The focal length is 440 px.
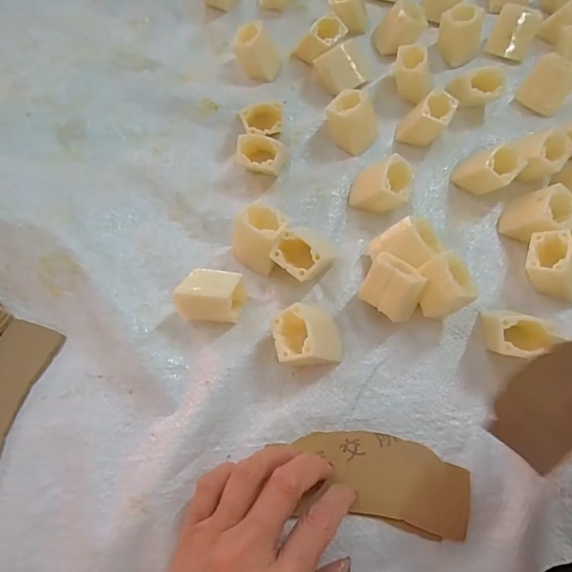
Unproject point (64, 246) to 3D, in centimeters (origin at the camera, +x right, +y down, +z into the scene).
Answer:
(-15.8, -2.8, 31.3)

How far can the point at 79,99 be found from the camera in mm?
374

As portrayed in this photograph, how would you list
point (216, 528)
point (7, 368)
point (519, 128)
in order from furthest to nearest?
point (519, 128)
point (7, 368)
point (216, 528)

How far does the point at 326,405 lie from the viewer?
0.29 meters

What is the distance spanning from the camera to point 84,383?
0.30 meters

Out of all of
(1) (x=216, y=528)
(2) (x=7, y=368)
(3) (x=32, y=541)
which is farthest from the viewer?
(2) (x=7, y=368)

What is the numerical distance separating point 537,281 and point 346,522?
0.20m

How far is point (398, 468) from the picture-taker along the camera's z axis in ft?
0.89

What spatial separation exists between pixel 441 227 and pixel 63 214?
0.29 meters

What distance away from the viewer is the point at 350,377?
11.64 inches

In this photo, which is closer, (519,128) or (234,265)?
(234,265)

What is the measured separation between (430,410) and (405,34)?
1.147ft

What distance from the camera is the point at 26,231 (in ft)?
1.02

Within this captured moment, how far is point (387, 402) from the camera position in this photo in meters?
0.29

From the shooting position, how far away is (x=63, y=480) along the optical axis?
0.27 m

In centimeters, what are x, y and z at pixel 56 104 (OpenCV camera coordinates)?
(-19.2, -15.1, 36.7)

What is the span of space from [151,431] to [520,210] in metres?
0.31

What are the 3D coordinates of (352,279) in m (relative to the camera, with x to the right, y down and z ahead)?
(0.049, -0.005, 0.326)

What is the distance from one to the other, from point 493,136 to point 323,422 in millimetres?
286

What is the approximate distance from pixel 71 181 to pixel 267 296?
0.587 feet

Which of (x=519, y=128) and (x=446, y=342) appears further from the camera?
(x=519, y=128)

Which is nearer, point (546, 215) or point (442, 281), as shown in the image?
point (442, 281)

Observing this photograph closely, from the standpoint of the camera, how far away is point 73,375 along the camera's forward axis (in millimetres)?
302
